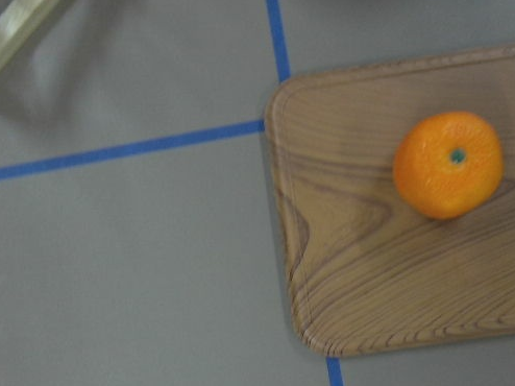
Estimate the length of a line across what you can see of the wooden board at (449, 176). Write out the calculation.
Real size ≈ 21.7 cm
Edges: (433, 57), (472, 337)
Size in the image = √((472 − 433)² + (337 − 57)²) = 283 px
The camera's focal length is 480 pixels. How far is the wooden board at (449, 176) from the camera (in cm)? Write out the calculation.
Distance = focal length × real size / size in the image = 480 × 21.7 / 283 = 36.8 cm
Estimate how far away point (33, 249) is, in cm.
39.5
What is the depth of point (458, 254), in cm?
36.9
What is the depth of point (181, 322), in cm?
38.6
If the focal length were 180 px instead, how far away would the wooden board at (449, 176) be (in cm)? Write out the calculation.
Distance = focal length × real size / size in the image = 180 × 21.7 / 283 = 13.8 cm
